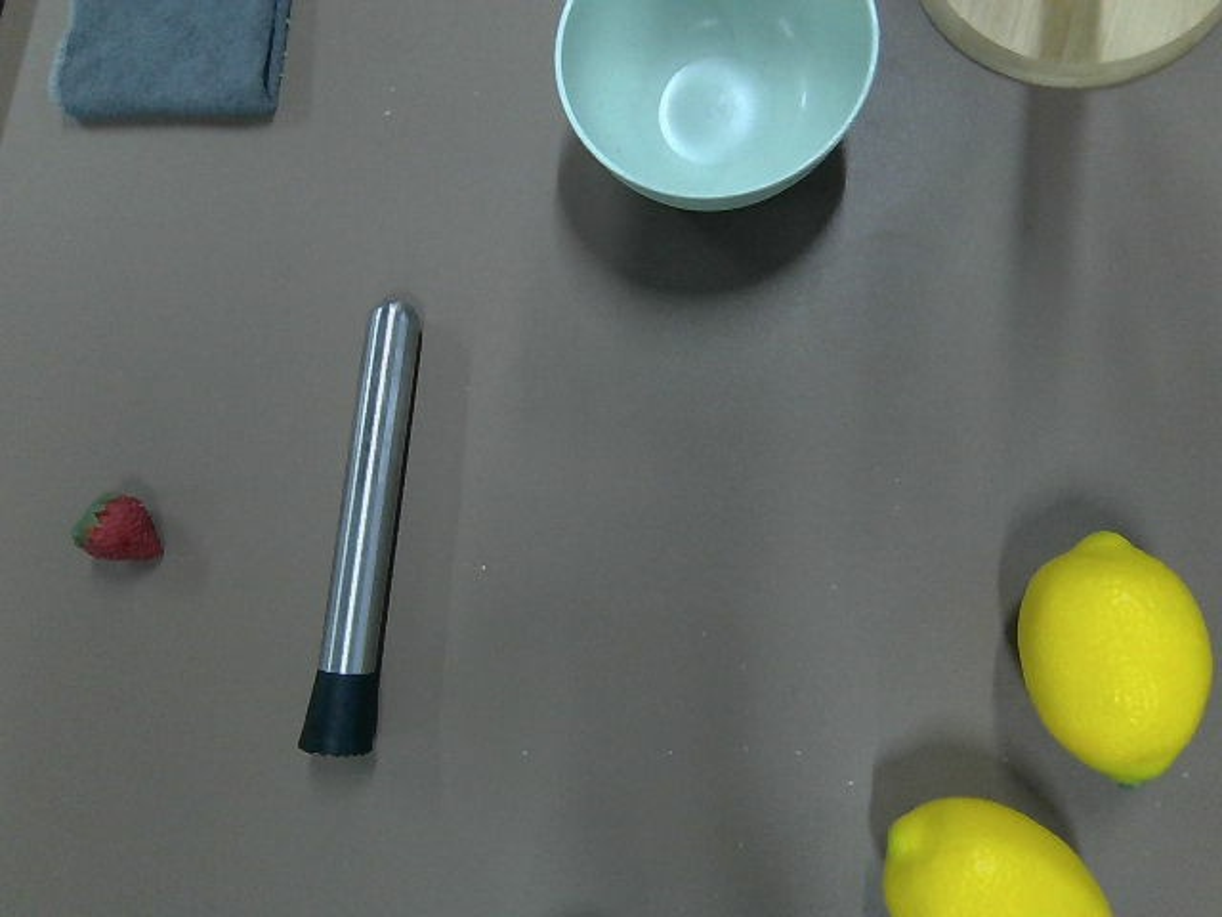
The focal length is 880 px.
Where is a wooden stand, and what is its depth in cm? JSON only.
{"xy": [1051, 42], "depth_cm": 39.4}
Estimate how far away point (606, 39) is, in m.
0.396
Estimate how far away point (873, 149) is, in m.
0.410
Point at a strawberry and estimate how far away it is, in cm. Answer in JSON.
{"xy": [117, 530], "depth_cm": 41.0}
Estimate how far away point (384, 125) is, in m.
0.446
